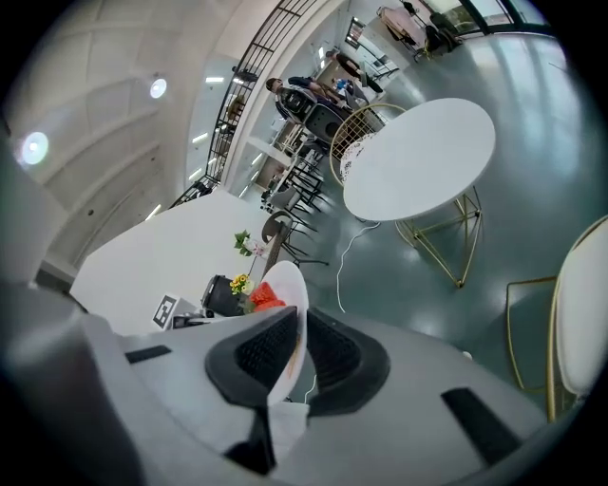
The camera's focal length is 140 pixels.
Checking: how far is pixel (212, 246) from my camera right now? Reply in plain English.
It's about 2.56 metres away.
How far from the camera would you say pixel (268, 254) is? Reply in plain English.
It's roughly 1.24 metres from the lens.
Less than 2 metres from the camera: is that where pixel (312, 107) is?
Yes.
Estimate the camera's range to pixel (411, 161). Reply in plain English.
Depth: 0.28 metres.
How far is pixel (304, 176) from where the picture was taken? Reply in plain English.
About 3.00 metres.
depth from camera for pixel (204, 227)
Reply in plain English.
Somewhere near 2.69 metres.
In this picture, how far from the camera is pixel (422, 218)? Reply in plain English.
Maybe 0.80 metres.
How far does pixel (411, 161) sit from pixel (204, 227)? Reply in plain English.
Looks like 3.38 metres.
